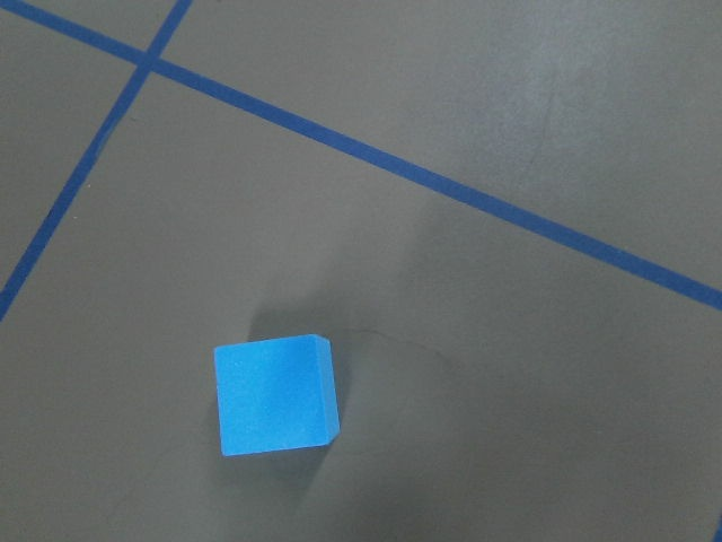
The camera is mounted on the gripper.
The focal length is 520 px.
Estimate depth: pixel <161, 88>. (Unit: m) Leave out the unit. 0.319
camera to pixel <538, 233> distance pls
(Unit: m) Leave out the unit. 0.289
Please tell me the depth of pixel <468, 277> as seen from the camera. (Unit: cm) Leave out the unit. 28.7
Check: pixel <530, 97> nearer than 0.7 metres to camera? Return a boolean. true
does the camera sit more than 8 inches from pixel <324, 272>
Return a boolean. true
